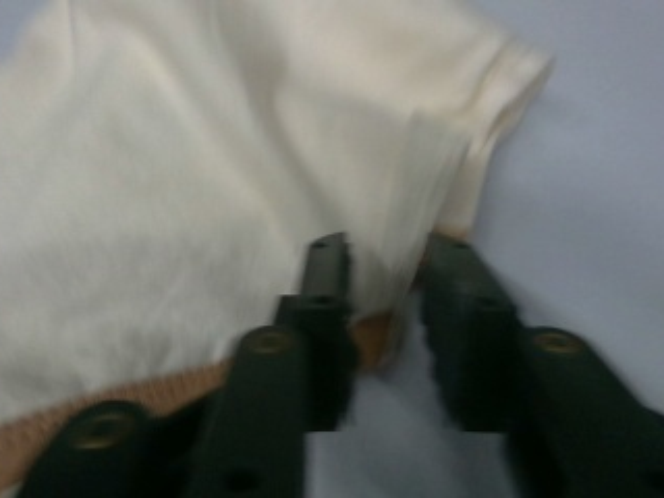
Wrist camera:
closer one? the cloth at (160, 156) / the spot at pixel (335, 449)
That's the spot at pixel (335, 449).
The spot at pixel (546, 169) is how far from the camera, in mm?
About 127 millimeters from the camera.
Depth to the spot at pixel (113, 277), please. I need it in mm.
Somewhere near 111 millimeters.
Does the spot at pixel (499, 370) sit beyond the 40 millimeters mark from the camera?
yes
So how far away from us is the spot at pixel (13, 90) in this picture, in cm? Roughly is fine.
The spot at pixel (13, 90) sits about 15 centimeters away.
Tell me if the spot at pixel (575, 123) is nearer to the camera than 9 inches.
yes
